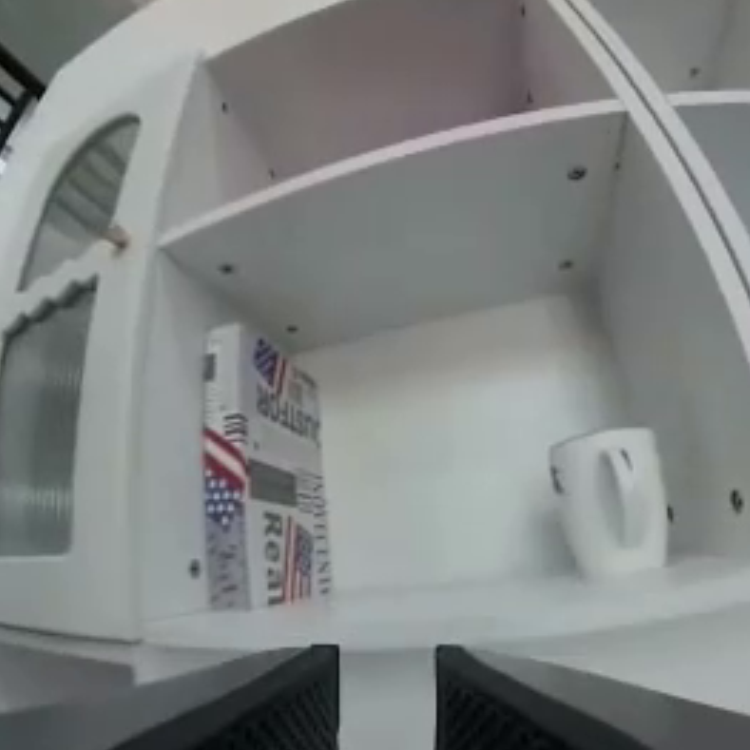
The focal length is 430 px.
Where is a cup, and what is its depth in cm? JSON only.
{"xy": [611, 500], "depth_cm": 25.8}
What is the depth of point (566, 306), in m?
0.478
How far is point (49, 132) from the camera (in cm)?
113.3
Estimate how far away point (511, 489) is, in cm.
44.9
